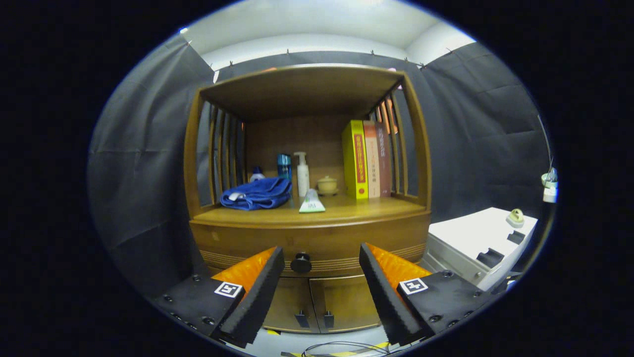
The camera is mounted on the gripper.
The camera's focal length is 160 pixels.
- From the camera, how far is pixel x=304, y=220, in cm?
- 28.7 centimeters
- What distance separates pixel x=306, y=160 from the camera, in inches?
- 25.0 inches
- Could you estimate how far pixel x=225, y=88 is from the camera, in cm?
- 30.7 centimeters
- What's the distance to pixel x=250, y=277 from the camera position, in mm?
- 85 millimeters
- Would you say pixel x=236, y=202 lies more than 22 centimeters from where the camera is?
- yep
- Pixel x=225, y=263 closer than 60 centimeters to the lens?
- yep
